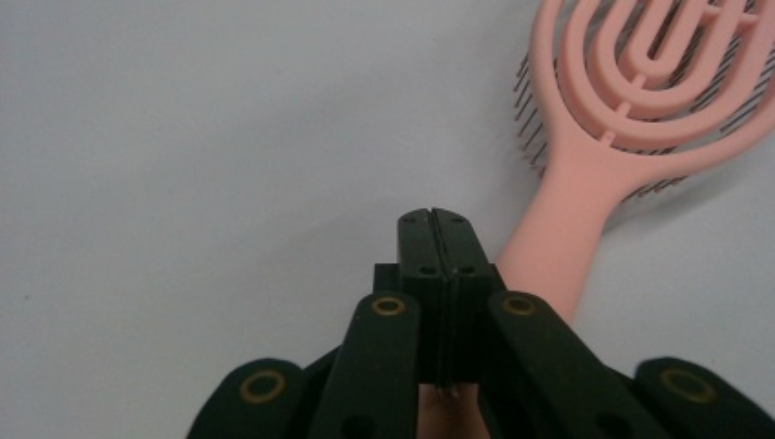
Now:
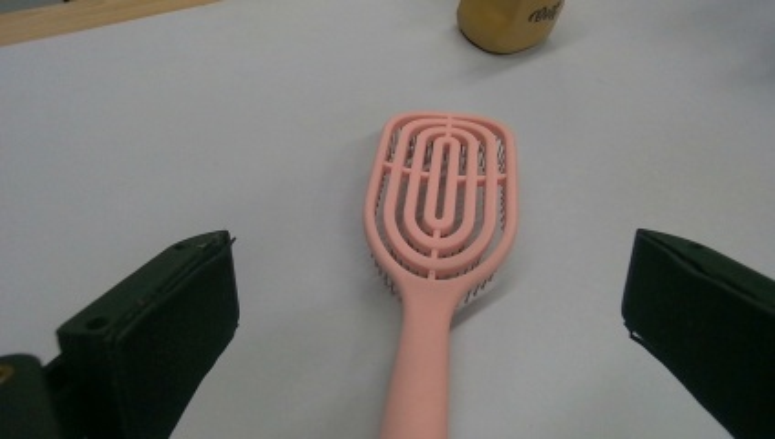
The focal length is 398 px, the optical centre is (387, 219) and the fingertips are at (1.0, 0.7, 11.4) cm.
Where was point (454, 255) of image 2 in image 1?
[656, 121]
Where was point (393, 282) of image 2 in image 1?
[544, 137]
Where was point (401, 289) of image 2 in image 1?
[553, 143]
